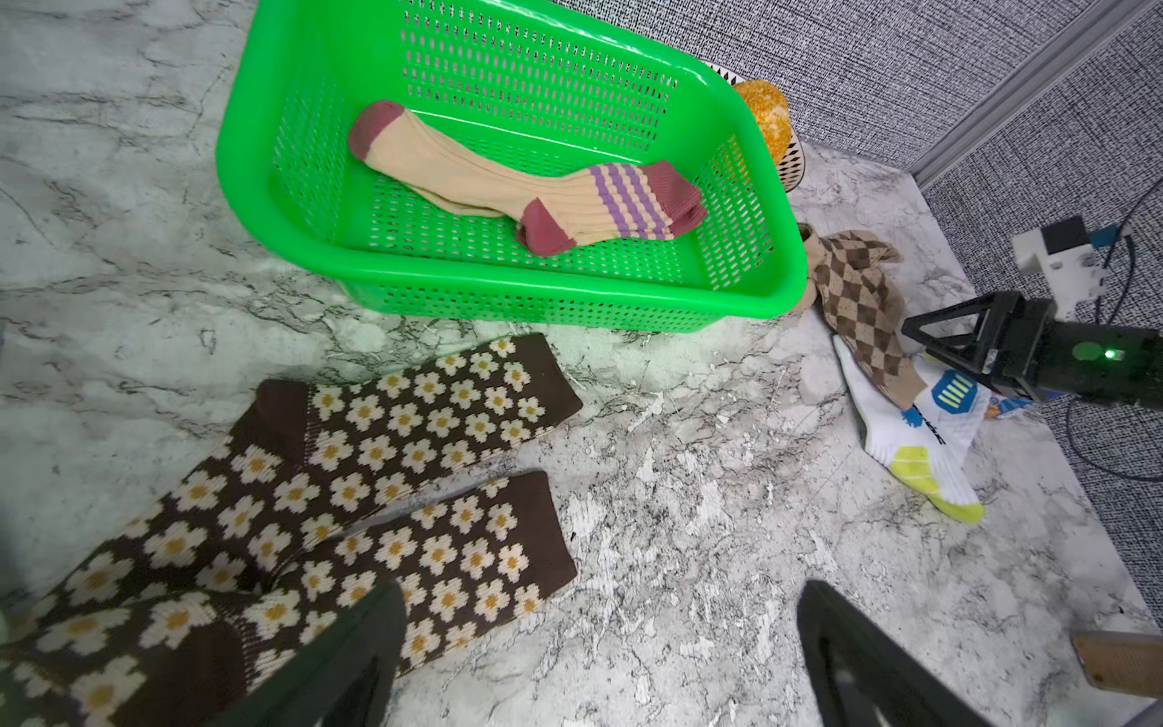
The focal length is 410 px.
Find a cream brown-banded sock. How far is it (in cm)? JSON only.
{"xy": [591, 205], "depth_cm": 36.5}
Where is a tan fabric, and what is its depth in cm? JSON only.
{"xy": [862, 304], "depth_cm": 45.6}
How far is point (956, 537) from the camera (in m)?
0.397
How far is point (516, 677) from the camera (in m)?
0.231
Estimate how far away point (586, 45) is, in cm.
34.5
